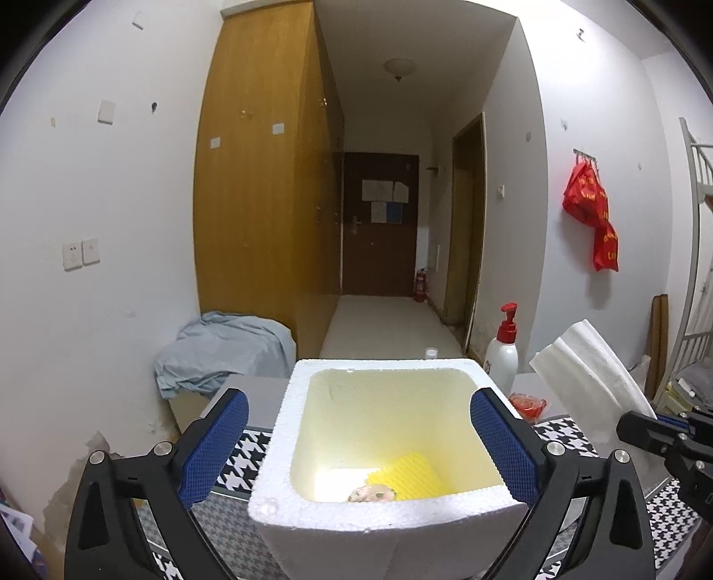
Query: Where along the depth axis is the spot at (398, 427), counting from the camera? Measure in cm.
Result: 26.8 centimetres
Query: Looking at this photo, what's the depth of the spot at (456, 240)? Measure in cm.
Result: 262.7 centimetres
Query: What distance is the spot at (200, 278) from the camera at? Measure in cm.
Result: 134.2 centimetres
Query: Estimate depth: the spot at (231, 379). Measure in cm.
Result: 49.9 centimetres
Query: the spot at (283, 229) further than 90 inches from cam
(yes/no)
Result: No
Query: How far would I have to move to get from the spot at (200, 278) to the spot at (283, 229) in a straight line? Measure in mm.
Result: 565 millimetres
